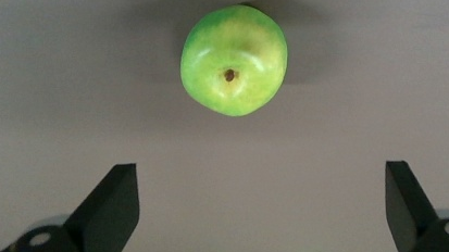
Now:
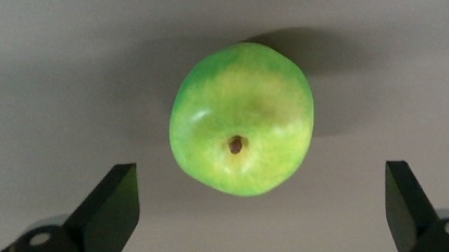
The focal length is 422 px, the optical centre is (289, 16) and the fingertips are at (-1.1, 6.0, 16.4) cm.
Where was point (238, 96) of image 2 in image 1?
[235, 39]
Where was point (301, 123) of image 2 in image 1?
[278, 63]
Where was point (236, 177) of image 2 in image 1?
[228, 99]
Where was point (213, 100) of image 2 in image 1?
[216, 41]
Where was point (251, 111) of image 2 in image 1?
[243, 51]
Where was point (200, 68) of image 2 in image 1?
[206, 20]
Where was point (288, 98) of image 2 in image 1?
[270, 44]
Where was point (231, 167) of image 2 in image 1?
[224, 92]
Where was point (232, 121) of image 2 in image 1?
[228, 56]
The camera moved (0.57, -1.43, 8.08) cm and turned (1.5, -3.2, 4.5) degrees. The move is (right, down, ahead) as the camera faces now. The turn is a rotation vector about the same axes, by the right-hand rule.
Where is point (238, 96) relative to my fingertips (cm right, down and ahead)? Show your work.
Same point in image 1: (235, 39)
Lens distortion: small
Corrected for the turn = (235, 39) rotated by (-1.5, 3.2, -4.5) degrees = (261, 53)
Parallax in y = 53 - 96 = -43 px
Pixels from centre = 53 - 16 = 37 px
Depth = (focal length * move down - pixels from centre * move ahead) / parallax = (422 * (-1.43) - 37 * 8.08) / (-43) = (-603.46 - 298.96) / (-43) = -902.42 / (-43) = 21.0 cm
Right of the camera = (x - centre x) * depth / focal length = (238 - 289) * 21.0 / 422 = -2.5 cm
Down from the camera = (y - centre y) * depth / focal length = (96 - 16) * 21.0 / 422 = 4.0 cm
From the fingertips = (right, down, depth) - fingertips = (-2.5, 4.0, 21.0) - (-1.1, 6.0, 16.4) = (-1.4, -2.0, 4.6) cm
Between the fingers? no
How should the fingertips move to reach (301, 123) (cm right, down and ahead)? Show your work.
Same point in image 1: (278, 63)
Lens distortion: small
Corrected for the turn = (278, 63) rotated by (-1.5, 3.2, -4.5) degrees = (306, 74)
Parallax in y = 74 - 123 = -49 px
Pixels from centre = 74 - 16 = 58 px
Depth = (focal length * move down - pixels from centre * move ahead) / parallax = (422 * (-1.43) - 58 * 8.08) / (-49) = (-603.46 - 468.64) / (-49) = -1072.1 / (-49) = 21.9 cm
Right of the camera = (x - centre x) * depth / focal length = (301 - 289) * 21.9 / 422 = 0.6 cm
Down from the camera = (y - centre y) * depth / focal length = (123 - 16) * 21.9 / 422 = 5.6 cm
From the fingertips = (right, down, depth) - fingertips = (0.6, 5.6, 21.9) - (-1.1, 6.0, 16.4) = (1.7, -0.4, 5.5) cm
Between the fingers? no
